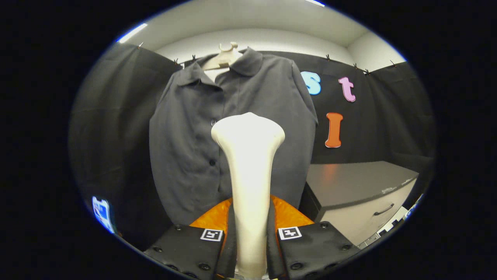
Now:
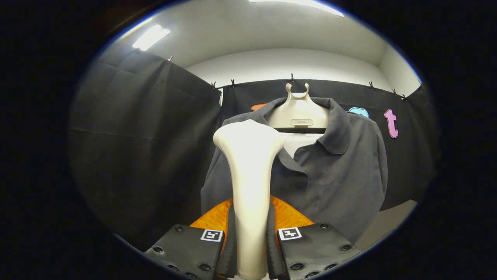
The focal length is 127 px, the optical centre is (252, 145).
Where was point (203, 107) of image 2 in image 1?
[165, 80]
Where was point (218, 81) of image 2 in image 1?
[180, 57]
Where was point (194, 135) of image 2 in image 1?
[156, 105]
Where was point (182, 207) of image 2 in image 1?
[147, 173]
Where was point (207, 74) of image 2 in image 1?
[172, 54]
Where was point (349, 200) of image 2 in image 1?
[266, 110]
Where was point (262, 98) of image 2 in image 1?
hidden
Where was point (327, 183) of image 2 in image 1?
[238, 94]
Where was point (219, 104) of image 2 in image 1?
hidden
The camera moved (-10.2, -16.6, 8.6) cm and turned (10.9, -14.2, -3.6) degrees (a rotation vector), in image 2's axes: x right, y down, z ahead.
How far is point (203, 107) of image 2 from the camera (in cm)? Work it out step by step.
Same point in image 1: (165, 80)
Lens distortion: too large to triangulate
Depth ~ 103.2 cm
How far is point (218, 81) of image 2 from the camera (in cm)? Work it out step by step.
Same point in image 1: (180, 57)
Lens distortion: too large to triangulate
Depth ~ 146.1 cm
